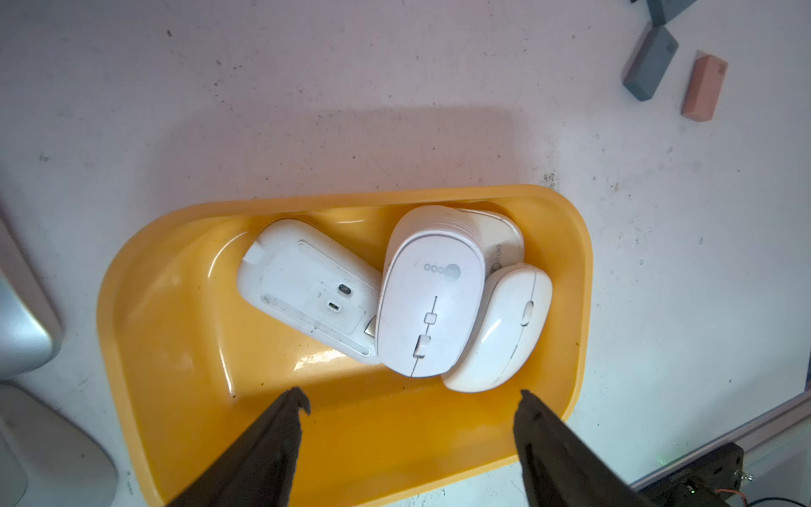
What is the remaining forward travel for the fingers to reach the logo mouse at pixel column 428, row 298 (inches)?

2.8 in

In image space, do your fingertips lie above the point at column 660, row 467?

yes

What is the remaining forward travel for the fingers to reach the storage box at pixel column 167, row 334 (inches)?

2.0 in

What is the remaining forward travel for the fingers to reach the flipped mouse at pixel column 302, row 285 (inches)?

2.9 in

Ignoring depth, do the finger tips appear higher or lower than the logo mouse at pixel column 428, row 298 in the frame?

lower

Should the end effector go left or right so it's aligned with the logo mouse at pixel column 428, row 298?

right

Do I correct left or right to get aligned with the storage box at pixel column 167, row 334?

left

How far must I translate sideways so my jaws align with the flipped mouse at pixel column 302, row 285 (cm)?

left: 6.0 cm

